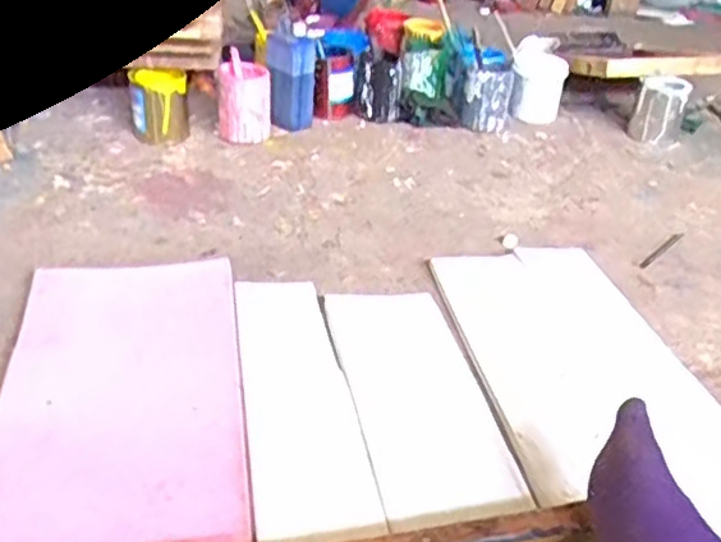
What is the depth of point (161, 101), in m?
1.447
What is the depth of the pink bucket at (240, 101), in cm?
144.0
